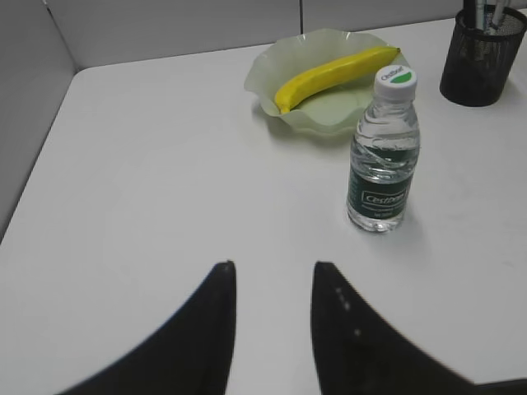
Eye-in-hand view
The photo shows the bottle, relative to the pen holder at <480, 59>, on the left.
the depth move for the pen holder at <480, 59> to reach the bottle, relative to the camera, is closer
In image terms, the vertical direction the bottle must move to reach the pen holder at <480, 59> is up.
